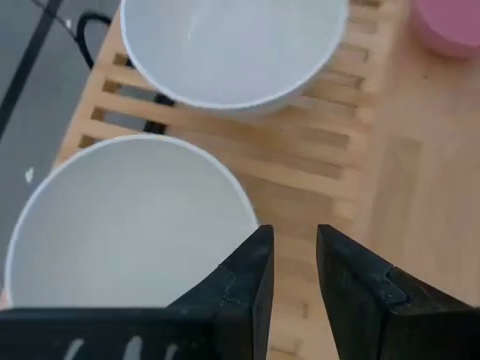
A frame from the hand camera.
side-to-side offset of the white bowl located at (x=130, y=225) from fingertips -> 0.101 meters to the left
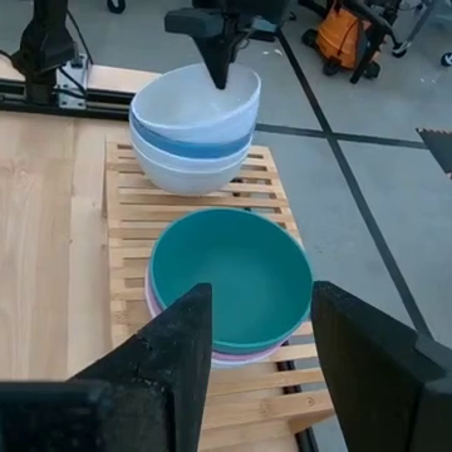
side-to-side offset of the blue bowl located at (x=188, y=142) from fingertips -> 0.045 meters to the left
